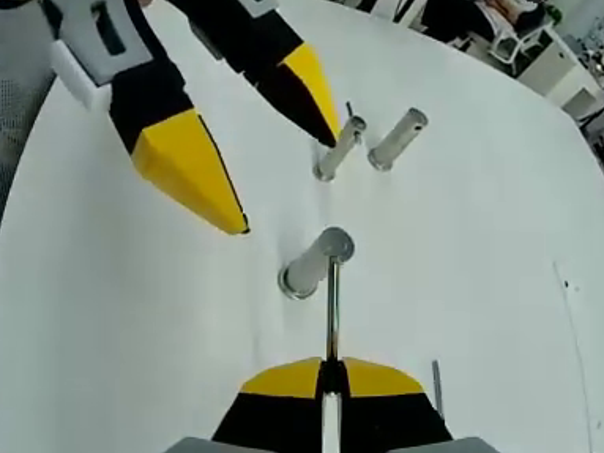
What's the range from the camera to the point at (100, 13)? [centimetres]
Maybe 8.4 cm.
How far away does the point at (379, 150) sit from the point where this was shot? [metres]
0.290 m, roughly.
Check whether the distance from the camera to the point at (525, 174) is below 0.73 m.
Yes.
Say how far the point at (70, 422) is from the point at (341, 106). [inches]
About 13.7 in apart.
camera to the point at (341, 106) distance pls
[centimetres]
About 32.3 cm.
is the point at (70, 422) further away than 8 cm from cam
Yes.
